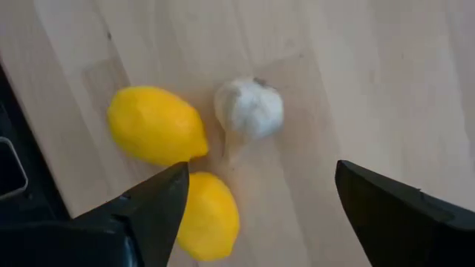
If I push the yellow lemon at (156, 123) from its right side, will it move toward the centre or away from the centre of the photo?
away from the centre

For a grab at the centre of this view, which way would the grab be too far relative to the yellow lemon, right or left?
right

